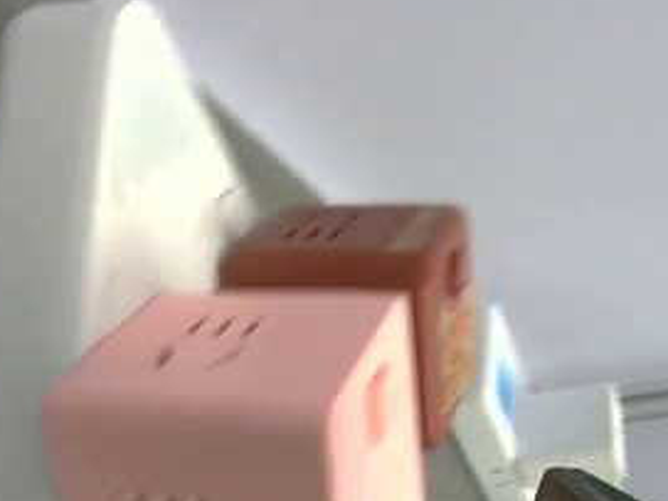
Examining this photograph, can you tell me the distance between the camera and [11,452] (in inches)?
7.38

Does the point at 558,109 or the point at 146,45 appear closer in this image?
the point at 146,45

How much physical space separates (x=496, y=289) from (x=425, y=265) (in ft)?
1.217

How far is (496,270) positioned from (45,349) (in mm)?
414

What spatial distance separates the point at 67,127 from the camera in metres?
0.208

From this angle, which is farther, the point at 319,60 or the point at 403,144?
the point at 403,144

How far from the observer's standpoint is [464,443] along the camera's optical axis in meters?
0.553

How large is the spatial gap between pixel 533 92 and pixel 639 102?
0.048 m

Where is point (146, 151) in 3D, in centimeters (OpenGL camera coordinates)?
(-4.3, 2.2, -22.2)

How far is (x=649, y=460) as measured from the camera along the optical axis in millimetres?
863

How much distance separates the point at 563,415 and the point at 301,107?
0.885ft

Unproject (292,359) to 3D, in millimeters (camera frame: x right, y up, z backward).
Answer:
(-8, -20, -181)

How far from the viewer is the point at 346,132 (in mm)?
417

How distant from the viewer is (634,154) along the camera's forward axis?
17.88 inches

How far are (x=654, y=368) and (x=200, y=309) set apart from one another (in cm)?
67.0

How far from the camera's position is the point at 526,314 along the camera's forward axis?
0.653 m

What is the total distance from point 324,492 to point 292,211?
13.5 cm

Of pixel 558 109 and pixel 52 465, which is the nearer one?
pixel 52 465

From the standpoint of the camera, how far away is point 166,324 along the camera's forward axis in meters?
0.203

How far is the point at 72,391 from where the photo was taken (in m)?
0.177

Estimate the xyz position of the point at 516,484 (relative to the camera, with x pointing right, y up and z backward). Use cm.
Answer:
(10.9, -14.0, -57.3)

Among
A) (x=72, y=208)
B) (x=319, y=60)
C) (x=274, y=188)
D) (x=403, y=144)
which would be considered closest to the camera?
(x=72, y=208)

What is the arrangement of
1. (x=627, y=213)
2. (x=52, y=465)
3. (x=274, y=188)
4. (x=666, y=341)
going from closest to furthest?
(x=52, y=465) → (x=274, y=188) → (x=627, y=213) → (x=666, y=341)
